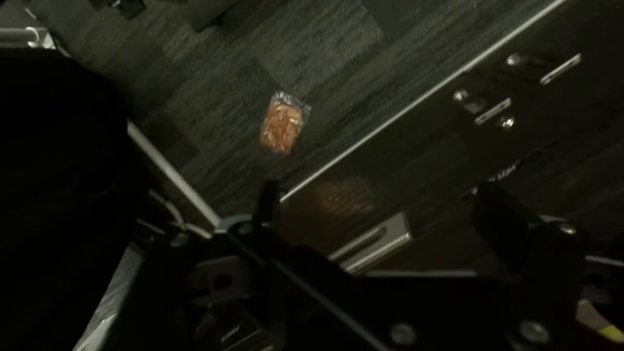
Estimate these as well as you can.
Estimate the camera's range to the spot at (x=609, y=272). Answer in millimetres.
112 millimetres
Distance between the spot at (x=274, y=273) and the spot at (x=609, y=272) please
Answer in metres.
0.104 metres
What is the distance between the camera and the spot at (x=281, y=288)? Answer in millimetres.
93 millimetres
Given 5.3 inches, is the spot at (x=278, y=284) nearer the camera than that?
yes
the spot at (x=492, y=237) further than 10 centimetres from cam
yes
